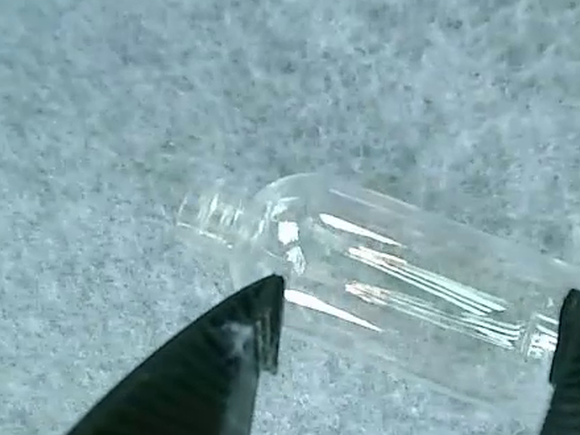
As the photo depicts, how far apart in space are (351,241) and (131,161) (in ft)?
0.215

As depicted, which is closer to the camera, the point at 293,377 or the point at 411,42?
the point at 411,42

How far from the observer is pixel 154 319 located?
19.2 cm

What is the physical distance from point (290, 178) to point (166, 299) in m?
0.058

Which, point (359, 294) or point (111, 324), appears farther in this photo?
point (111, 324)

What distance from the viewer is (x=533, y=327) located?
0.551 feet

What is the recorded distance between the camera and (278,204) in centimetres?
16.7

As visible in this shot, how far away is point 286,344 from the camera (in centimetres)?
18.8

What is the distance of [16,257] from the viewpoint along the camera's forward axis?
19.0 centimetres

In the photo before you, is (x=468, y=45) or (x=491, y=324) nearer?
(x=468, y=45)

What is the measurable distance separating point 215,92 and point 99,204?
50mm

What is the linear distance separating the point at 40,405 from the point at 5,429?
0.063ft

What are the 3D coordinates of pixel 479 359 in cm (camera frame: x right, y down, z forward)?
(5.6, 4.2, 17.6)

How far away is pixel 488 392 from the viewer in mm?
180

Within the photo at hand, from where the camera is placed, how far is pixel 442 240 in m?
0.162

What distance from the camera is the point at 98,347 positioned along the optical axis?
0.657 ft

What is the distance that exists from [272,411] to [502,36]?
0.448 ft

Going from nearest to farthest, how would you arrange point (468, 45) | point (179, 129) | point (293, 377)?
point (468, 45), point (179, 129), point (293, 377)

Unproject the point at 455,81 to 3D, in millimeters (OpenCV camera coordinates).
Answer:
(41, -34, 143)

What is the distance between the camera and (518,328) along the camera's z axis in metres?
0.169

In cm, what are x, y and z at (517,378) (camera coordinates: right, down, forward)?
(6.8, 4.8, 17.6)

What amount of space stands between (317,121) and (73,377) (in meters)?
0.122

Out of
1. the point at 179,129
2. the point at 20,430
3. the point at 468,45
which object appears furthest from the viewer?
the point at 20,430
